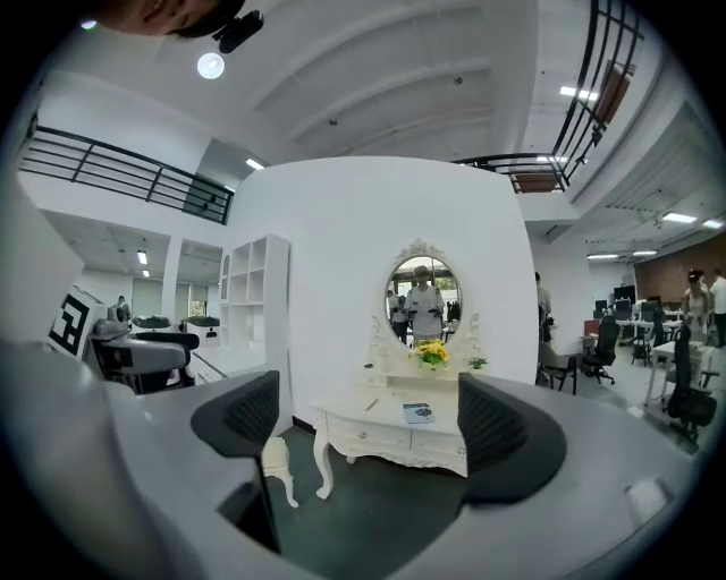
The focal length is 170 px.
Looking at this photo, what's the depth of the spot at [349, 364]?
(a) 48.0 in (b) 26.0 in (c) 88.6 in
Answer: (a) 48.0 in
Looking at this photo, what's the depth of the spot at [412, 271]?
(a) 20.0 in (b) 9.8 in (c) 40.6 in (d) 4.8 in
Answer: (c) 40.6 in
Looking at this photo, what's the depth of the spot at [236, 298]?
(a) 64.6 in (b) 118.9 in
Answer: (a) 64.6 in
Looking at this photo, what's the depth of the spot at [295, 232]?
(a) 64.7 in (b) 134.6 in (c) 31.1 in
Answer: (a) 64.7 in
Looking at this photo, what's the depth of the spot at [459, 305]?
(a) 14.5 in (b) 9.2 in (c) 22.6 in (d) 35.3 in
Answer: (d) 35.3 in
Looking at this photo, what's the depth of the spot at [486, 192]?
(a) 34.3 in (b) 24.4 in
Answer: (a) 34.3 in
